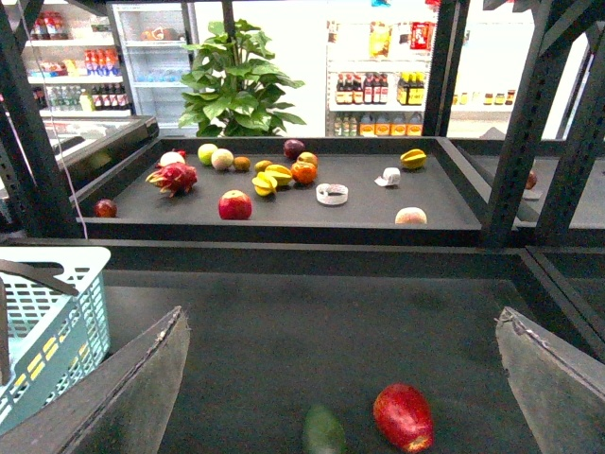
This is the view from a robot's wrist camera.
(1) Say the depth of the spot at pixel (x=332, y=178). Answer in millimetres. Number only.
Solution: 1321
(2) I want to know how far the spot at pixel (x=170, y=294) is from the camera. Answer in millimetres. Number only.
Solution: 814
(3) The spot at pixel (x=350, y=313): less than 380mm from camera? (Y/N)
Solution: N
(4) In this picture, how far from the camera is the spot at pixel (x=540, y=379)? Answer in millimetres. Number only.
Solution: 82
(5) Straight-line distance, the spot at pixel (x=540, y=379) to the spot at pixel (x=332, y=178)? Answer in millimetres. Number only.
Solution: 1258
